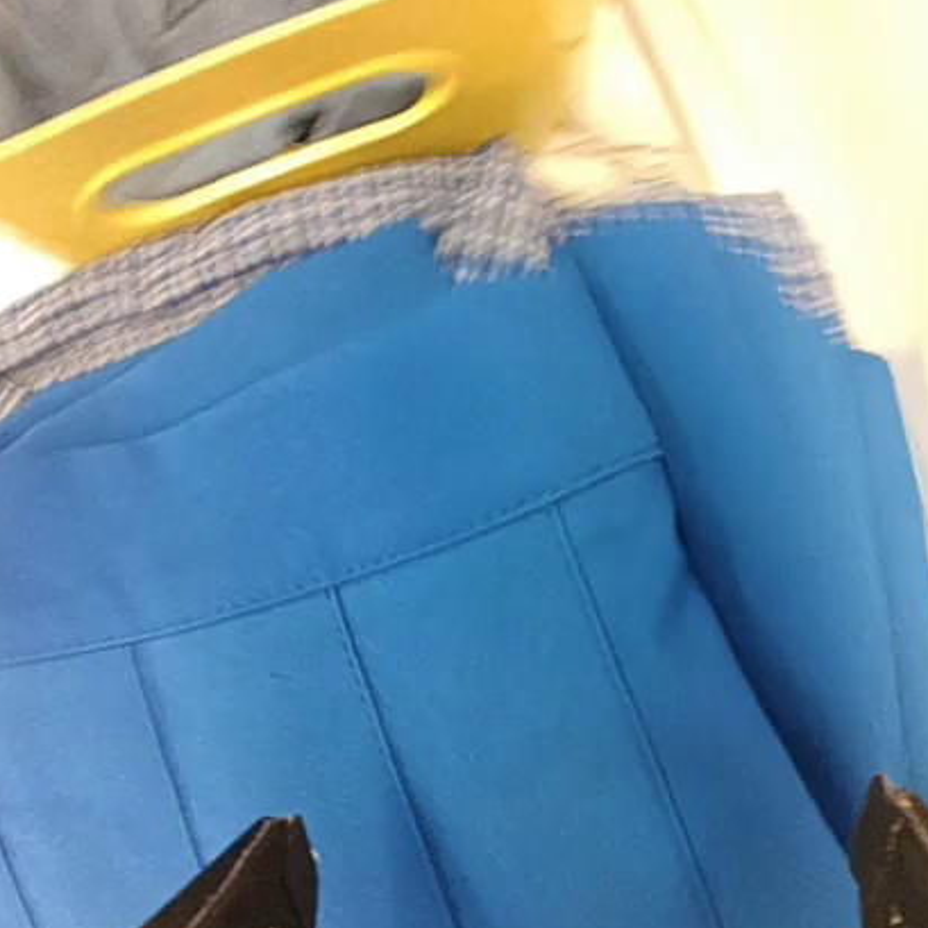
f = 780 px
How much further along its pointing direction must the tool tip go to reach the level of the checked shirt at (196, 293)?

11.0 centimetres

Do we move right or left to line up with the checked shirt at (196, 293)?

Left

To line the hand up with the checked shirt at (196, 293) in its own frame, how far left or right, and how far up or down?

8.7 centimetres to the left and 5.0 centimetres up

